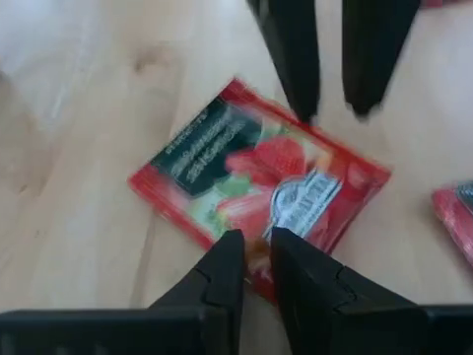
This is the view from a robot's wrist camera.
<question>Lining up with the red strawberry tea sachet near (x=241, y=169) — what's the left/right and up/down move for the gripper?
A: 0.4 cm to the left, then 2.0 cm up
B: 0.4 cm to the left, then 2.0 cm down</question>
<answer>A</answer>
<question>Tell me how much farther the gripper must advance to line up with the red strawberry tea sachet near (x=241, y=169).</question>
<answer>1.2 cm</answer>
